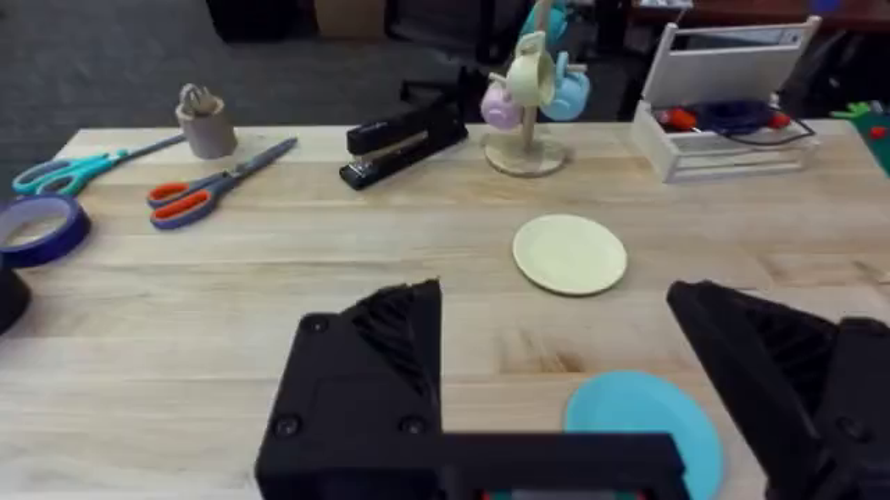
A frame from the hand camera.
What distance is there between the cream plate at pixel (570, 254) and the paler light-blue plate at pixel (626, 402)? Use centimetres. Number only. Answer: 16.8
